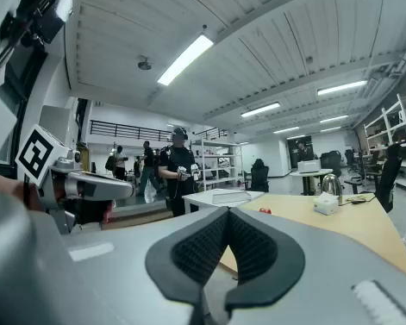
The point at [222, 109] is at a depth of 146.0 in.
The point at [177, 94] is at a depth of 116.8 in.
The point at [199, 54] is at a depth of 52.0 in.
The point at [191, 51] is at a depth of 50.0 in.
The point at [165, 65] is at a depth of 76.9 in.
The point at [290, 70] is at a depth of 71.0 in.
